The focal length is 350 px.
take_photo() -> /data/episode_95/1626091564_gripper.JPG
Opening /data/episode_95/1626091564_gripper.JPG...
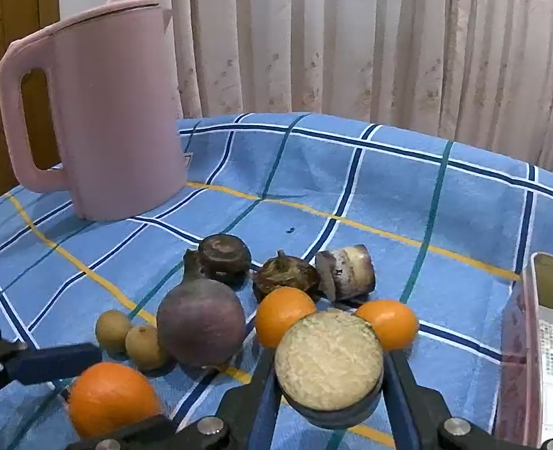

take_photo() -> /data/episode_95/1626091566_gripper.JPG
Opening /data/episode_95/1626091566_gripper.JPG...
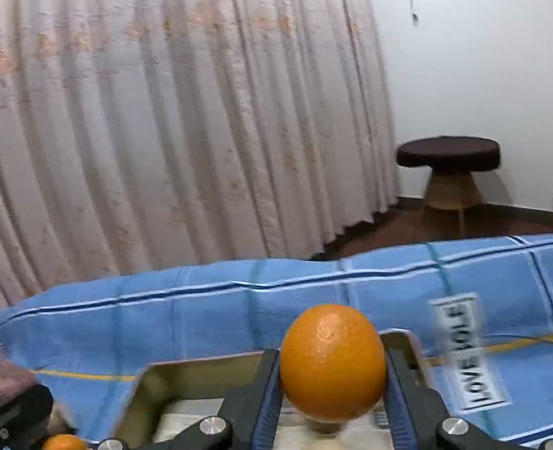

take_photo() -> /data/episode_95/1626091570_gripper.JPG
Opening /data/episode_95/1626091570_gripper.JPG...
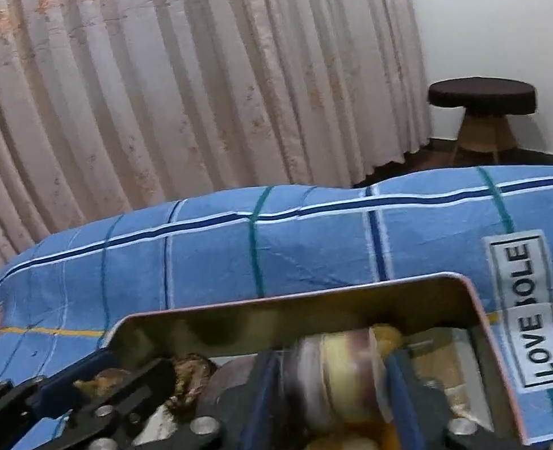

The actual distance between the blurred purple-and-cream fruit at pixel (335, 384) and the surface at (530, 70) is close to 232.0 cm.
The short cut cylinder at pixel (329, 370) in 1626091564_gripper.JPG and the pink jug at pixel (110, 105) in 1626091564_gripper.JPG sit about 30.0 cm from each other.
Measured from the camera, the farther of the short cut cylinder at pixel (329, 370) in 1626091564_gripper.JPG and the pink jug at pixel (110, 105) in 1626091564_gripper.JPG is the pink jug.
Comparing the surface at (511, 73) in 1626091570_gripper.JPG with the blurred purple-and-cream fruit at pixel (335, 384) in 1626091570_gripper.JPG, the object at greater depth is the surface at (511, 73) in 1626091570_gripper.JPG.
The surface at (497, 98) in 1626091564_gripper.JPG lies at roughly 136.5 cm from the camera.
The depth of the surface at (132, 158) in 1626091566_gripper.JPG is 115.8 cm.
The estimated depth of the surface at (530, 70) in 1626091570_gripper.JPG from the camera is 155.8 cm.
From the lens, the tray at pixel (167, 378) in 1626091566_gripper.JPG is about 23.7 cm away.
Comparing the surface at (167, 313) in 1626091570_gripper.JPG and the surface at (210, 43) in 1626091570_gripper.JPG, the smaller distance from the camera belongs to the surface at (167, 313) in 1626091570_gripper.JPG.
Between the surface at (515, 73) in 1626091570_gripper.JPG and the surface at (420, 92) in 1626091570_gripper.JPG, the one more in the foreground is the surface at (515, 73) in 1626091570_gripper.JPG.
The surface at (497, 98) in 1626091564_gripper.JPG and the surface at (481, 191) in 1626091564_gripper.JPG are 154.7 cm apart.
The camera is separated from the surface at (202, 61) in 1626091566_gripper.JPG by 120.6 cm.
